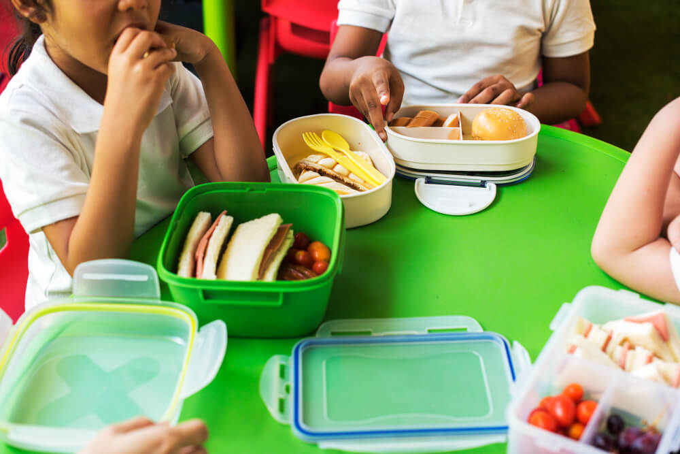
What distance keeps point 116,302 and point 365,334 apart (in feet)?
0.86

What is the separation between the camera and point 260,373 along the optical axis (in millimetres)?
579

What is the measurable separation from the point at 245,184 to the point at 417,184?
27 cm

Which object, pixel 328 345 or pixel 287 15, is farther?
pixel 287 15

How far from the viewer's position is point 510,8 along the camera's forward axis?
1.11m

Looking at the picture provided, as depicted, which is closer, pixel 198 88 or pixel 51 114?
pixel 51 114

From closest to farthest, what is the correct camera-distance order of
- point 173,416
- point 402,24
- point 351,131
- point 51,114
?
point 173,416
point 51,114
point 351,131
point 402,24

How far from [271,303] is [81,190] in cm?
30

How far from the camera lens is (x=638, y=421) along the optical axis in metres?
0.49

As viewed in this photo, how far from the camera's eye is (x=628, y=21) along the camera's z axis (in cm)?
306

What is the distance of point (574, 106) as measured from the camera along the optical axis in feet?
3.92

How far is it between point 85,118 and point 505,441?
2.07ft

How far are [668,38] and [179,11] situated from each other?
244 centimetres

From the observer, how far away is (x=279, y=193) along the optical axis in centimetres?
71

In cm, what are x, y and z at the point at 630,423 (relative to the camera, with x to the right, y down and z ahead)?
(25, 17, 49)

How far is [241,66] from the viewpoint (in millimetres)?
2539

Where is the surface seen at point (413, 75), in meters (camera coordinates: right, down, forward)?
(0.15, -0.31, 1.19)

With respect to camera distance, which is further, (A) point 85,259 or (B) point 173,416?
(A) point 85,259

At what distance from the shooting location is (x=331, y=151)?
2.88 ft

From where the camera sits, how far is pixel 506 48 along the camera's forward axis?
1133mm

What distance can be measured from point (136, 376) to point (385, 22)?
882 millimetres

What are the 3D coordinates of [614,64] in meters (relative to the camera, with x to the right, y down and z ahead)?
(1.29, -0.76, 2.71)

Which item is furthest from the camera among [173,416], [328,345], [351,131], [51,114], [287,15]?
[287,15]
